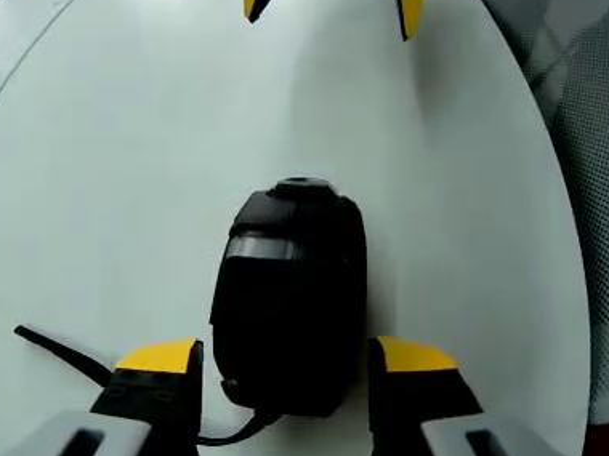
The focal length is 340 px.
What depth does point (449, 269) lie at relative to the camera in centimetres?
17.6

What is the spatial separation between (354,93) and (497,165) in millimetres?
114

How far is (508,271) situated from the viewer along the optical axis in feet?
0.57

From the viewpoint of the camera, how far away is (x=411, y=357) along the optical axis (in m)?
0.10

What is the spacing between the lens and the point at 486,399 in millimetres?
146

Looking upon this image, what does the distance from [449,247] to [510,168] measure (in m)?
0.08

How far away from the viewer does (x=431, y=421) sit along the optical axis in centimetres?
6.7

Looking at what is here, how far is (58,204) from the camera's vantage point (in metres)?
0.20

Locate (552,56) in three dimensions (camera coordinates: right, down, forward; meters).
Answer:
(0.263, -0.170, 0.251)

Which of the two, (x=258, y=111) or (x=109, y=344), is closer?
(x=109, y=344)

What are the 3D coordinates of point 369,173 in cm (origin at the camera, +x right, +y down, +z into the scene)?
(3.9, -3.3, 20.1)

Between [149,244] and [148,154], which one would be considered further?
[148,154]

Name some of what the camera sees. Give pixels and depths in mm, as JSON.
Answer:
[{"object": "tape measure", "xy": [289, 277], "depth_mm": 88}]

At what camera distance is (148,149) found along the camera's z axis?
0.704ft

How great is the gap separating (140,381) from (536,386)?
0.635 ft

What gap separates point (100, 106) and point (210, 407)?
0.24 m

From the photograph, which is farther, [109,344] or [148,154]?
[148,154]

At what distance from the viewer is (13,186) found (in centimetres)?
20.9
